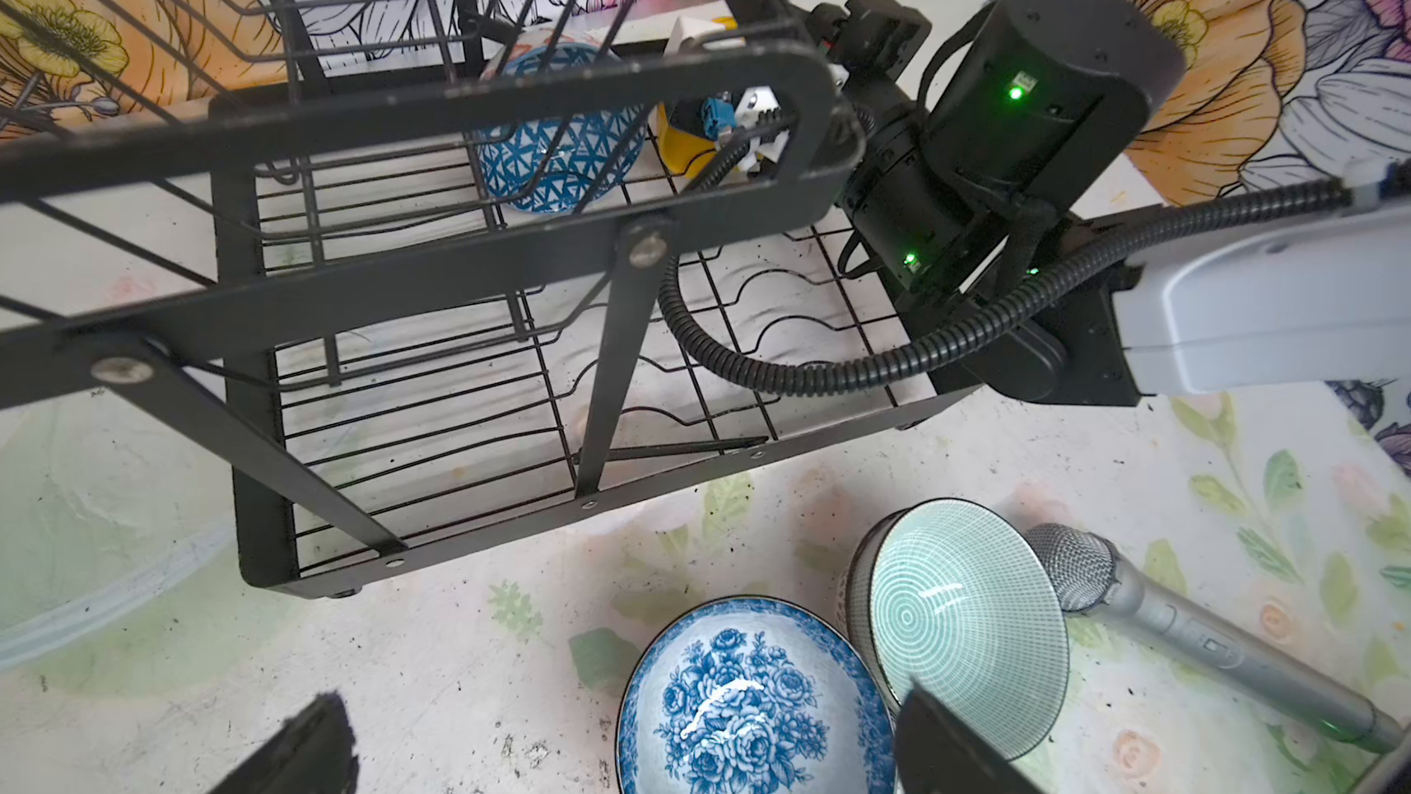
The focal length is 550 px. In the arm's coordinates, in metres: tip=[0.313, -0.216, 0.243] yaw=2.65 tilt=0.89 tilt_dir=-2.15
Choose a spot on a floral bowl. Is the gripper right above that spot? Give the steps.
Floral bowl: pixel (753, 712)
Spot straight below the gripper: (574, 695)
Offset right in the picture ≈ 0.089 m
Offset up in the picture ≈ -0.008 m
Picture right, in the arm's axes = (cos(yaw), sin(yaw)) = (cos(2.65), sin(2.65)) = (-0.882, 0.472)
Picture up, in the arm's axes = (-sin(yaw), cos(yaw)) = (-0.472, -0.882)
Move = offset right × picture right + offset up × picture up = 0.089 × (-0.882, 0.472) + (-0.008) × (-0.472, -0.882) = (-0.075, 0.049) m
Target = tip + move = (0.313, -0.216) + (-0.075, 0.049) = (0.238, -0.167) m
Length of the move = √((-0.075)² + 0.049²) = 0.090 m
Lined up (within 0.02 m)? 0.090 ≥ 0.02, so no
